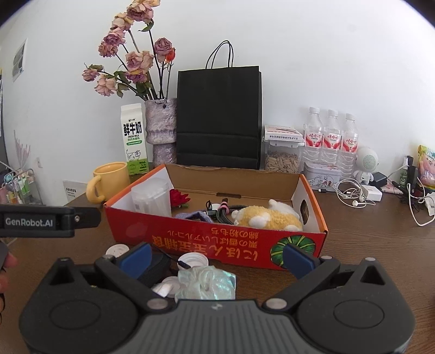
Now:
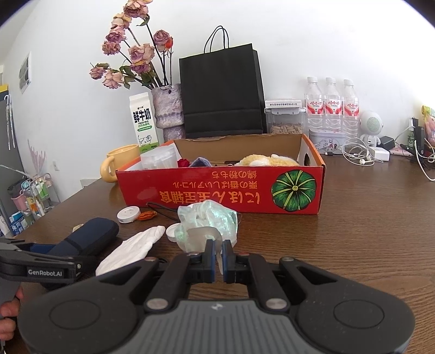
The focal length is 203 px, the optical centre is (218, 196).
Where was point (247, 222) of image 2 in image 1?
[242, 278]
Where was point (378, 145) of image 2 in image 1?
[370, 182]
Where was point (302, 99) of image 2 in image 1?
[301, 130]
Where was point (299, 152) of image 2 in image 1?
[294, 192]
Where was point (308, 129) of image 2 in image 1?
[303, 162]
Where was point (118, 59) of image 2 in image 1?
[114, 62]
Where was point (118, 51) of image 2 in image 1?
[115, 54]
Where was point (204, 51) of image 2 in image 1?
[206, 66]
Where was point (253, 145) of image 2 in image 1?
[249, 180]
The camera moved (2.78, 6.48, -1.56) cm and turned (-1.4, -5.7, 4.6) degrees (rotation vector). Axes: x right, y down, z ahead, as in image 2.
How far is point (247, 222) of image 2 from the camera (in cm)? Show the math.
In image 1: (242, 278)
Lens distortion: too large to triangulate
Estimated depth ≈ 26.7 cm
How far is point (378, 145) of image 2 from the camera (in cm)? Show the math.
In image 1: (370, 182)
Lens distortion: too large to triangulate
Estimated depth ≈ 49.2 cm
